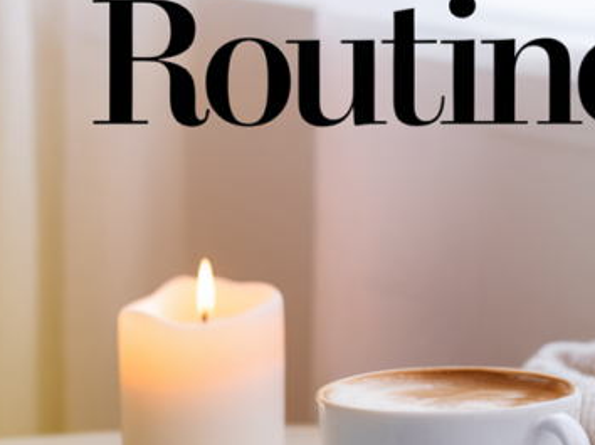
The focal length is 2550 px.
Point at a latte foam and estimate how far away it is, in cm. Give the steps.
Location: (444, 388)
Opposite edges: (321, 392), (572, 387)
Span in pixels = √((572 − 321)² + (392 − 387)²) = 251 px
Physical span ≈ 10.5 cm
Depth = focal length × physical span / span in pixels = 2550 × 10.5 / 251 = 106.7 cm
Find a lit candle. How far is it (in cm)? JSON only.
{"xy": [202, 388], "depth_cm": 116.4}
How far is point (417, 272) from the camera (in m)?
1.46
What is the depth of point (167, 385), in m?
1.17
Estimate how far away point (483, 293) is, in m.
1.46
